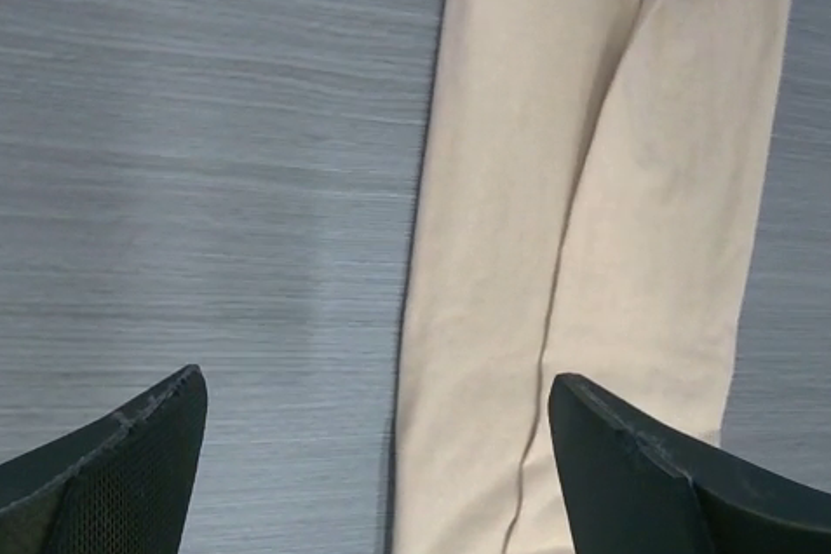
Measured from the fingertips, the tan cloth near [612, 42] is 29 cm away.
